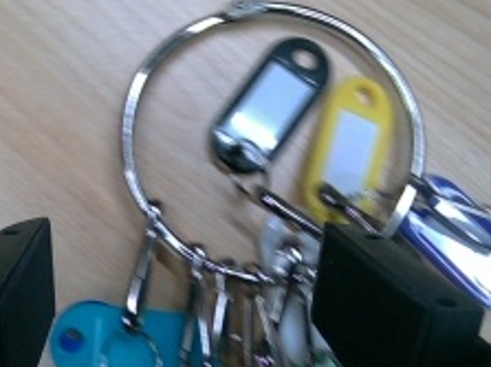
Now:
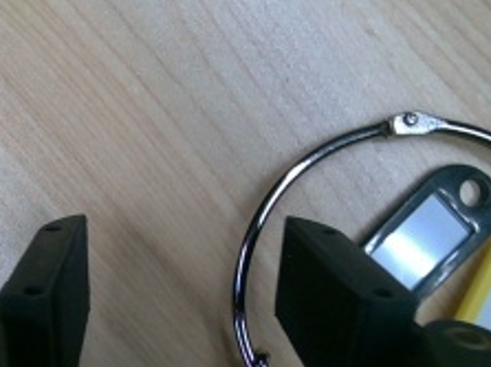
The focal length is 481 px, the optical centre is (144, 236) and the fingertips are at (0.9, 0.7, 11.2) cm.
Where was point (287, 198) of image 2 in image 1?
[159, 85]
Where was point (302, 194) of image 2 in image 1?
[172, 81]
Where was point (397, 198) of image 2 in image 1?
[248, 72]
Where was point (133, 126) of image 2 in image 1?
[26, 45]
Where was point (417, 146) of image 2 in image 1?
[254, 28]
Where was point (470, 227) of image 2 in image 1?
[311, 85]
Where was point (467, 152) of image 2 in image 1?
[296, 27]
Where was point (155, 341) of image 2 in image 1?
[68, 215]
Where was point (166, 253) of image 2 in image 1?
[68, 141]
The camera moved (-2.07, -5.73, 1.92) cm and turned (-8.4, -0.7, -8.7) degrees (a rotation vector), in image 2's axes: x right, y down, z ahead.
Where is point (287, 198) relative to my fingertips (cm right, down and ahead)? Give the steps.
In image 1: (159, 85)
Lens distortion: small
With the camera's turn undone = (159, 85) rotated by (8.4, 0.7, 8.7) degrees = (196, 8)
Disparity in y = 8 - 198 = -190 px
Pixels from centre = 8 - 236 = -228 px
Depth = (focal length * move down - pixels from centre * move ahead) / disparity = (481 * (-5.73) - (-228) * 1.92) / (-190) = (-2756.13 - (-437.76)) / (-190) = -2318.37 / (-190) = 12.2 cm
Right of the camera = (x - centre x) * depth / focal length = (287 - 144) * 12.2 / 481 = 3.6 cm
Down from the camera = (y - centre y) * depth / focal length = (198 - 236) * 12.2 / 481 = -1.0 cm
From the fingertips = (right, down, depth) - fingertips = (3.6, -1.0, 12.2) - (0.9, 0.7, 11.2) = (2.7, -1.7, 1.0) cm
Between the fingers? maybe
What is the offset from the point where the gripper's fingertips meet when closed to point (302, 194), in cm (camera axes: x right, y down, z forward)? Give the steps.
In image 1: (172, 81)
Lens distortion: small
With the camera's turn undone = (172, 81) rotated by (8.4, 0.7, 8.7) degrees = (210, 6)
Disparity in y = 6 - 194 = -188 px
Pixels from centre = 6 - 236 = -230 px
Depth = (focal length * move down - pixels from centre * move ahead) / disparity = (481 * (-5.73) - (-230) * 1.92) / (-188) = (-2756.13 - (-441.6)) / (-188) = -2314.53 / (-188) = 12.3 cm
Right of the camera = (x - centre x) * depth / focal length = (302 - 144) * 12.3 / 481 = 4.0 cm
Down from the camera = (y - centre y) * depth / focal length = (194 - 236) * 12.3 / 481 = -1.1 cm
From the fingertips = (right, down, depth) - fingertips = (4.0, -1.1, 12.3) - (0.9, 0.7, 11.2) = (3.1, -1.8, 1.1) cm
Between the fingers? no
